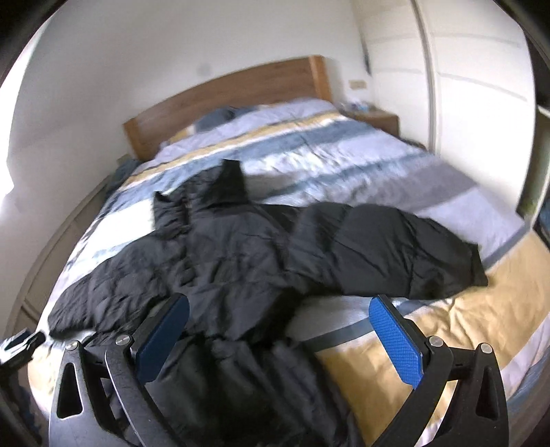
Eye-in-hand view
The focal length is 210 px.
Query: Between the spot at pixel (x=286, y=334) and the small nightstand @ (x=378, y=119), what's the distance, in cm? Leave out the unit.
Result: 180.5
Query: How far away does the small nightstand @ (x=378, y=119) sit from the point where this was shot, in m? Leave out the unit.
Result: 1.447
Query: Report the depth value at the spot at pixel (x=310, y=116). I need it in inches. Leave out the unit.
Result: 50.5
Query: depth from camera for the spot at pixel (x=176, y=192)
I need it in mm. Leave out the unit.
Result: 617
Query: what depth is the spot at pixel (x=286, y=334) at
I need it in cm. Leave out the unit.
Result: 28.8
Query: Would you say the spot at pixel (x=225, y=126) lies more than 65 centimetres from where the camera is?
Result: Yes
